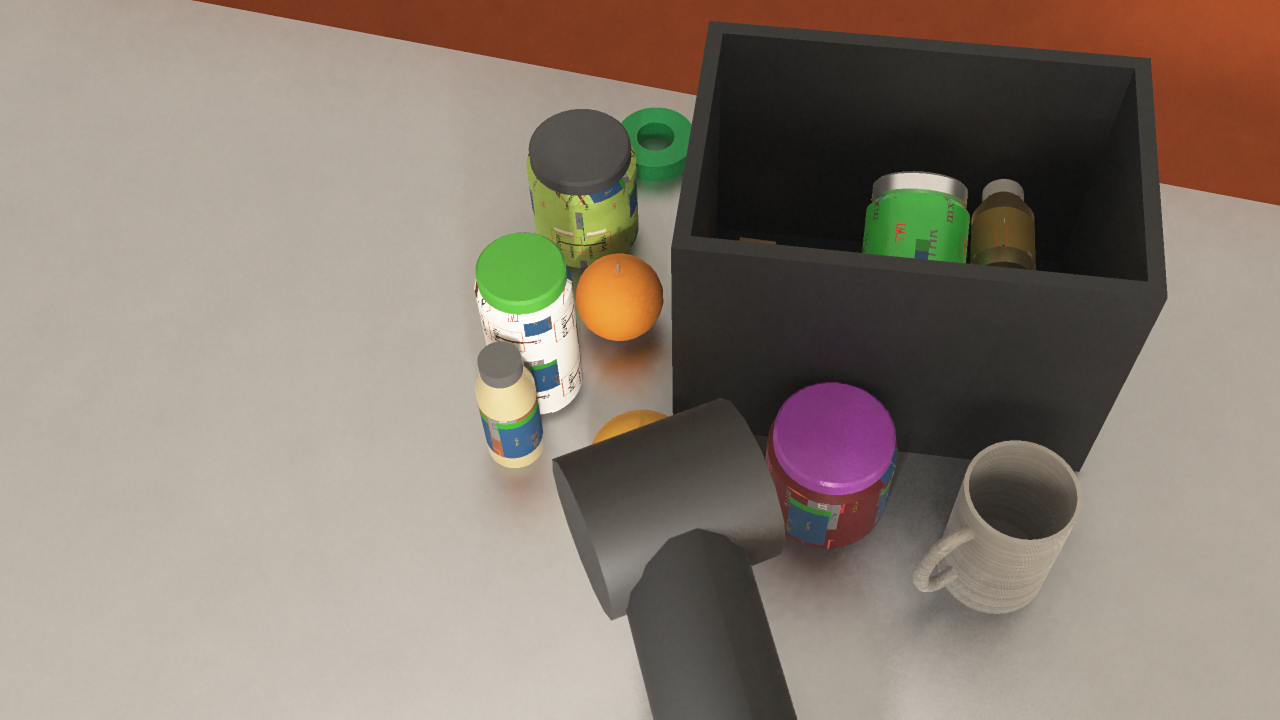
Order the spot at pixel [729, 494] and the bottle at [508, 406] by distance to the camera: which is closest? The spot at pixel [729, 494].
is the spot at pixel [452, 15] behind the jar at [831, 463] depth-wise Yes.
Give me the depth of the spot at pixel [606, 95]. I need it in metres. Approx. 1.231m.
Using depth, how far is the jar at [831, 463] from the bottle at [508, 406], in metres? Approx. 0.224m.
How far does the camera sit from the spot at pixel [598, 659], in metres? Approx. 0.949m.
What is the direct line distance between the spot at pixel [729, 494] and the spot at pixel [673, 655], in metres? Approx. 0.077m.
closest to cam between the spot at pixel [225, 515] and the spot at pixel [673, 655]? The spot at pixel [673, 655].
